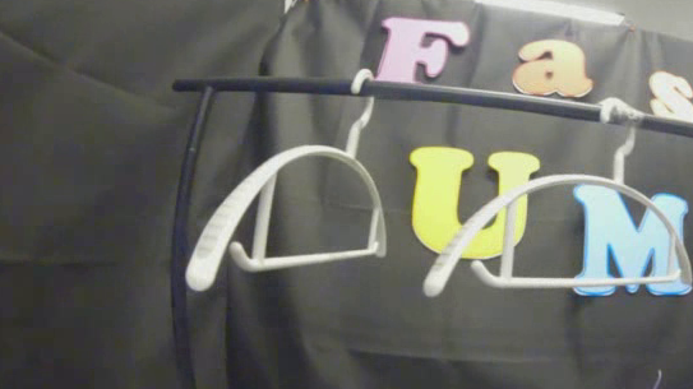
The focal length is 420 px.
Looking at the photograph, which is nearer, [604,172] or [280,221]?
[604,172]

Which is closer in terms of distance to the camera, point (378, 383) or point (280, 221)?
point (378, 383)

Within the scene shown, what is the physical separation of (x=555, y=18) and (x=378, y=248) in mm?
1101

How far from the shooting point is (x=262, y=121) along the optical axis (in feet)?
3.91

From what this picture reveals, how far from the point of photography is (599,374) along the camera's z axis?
0.64 metres

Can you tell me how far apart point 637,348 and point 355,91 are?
0.79m

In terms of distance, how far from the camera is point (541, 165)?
0.90 metres

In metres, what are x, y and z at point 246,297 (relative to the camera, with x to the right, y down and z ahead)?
(-0.282, 0.293, 1.036)

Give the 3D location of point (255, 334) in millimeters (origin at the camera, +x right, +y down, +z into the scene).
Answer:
(-263, 390, 991)

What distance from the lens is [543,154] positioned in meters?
0.91

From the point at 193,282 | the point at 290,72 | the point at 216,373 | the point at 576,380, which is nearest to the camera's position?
the point at 193,282

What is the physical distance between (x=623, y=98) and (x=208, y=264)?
1125 mm

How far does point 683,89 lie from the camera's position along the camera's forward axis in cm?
82.5

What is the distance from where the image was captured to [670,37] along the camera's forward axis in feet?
2.97

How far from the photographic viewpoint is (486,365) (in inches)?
29.65

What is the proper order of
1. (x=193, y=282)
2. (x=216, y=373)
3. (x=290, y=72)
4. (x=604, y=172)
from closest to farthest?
1. (x=193, y=282)
2. (x=604, y=172)
3. (x=216, y=373)
4. (x=290, y=72)

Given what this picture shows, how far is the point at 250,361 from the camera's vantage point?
0.97 m

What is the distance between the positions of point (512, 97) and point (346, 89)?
0.528ft

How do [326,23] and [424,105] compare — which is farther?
[326,23]

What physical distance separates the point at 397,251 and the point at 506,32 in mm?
820

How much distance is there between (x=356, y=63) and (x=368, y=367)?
93.8 centimetres

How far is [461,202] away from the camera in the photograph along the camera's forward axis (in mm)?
941

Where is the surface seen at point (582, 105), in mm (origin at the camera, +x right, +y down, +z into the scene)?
(214, -99, 326)
